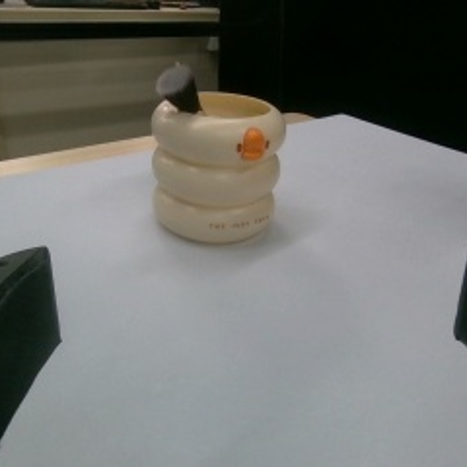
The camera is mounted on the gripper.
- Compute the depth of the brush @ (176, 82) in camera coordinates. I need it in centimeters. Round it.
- 28 cm
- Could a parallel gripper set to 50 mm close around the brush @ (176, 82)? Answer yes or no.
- yes
